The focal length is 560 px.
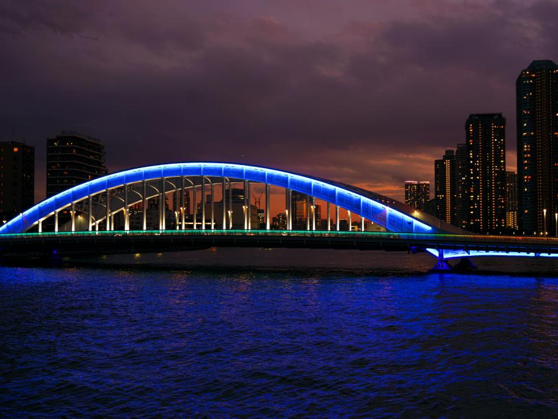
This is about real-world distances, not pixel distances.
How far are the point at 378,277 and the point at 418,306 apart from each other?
80.9ft

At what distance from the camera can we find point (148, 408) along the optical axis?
18.4 m

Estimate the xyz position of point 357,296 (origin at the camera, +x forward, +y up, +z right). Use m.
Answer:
(46.41, -7.24, 6.52)

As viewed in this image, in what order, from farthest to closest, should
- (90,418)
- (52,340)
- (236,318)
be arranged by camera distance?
1. (236,318)
2. (52,340)
3. (90,418)

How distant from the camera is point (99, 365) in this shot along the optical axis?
78.6 feet

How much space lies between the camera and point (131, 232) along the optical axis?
7963 centimetres

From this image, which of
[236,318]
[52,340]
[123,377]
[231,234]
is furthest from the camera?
[231,234]

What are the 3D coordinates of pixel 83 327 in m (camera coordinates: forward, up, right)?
(33.14, -6.94, -11.51)

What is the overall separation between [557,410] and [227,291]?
117 ft

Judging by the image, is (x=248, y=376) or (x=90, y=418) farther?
(x=248, y=376)

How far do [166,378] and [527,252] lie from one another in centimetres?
5077

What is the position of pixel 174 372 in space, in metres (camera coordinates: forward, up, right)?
(22.77, -6.59, -4.25)

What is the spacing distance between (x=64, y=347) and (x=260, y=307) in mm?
15966

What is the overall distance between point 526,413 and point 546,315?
20.0m

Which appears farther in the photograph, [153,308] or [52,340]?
[153,308]

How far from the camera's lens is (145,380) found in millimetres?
21687

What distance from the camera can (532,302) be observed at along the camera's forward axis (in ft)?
137

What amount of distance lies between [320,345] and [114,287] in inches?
1295

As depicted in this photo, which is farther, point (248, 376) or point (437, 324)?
point (437, 324)

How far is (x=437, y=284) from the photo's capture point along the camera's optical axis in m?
54.7

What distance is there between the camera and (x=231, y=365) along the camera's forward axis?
23860 millimetres

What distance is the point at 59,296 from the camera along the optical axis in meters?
47.7

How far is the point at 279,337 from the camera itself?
29.5 meters
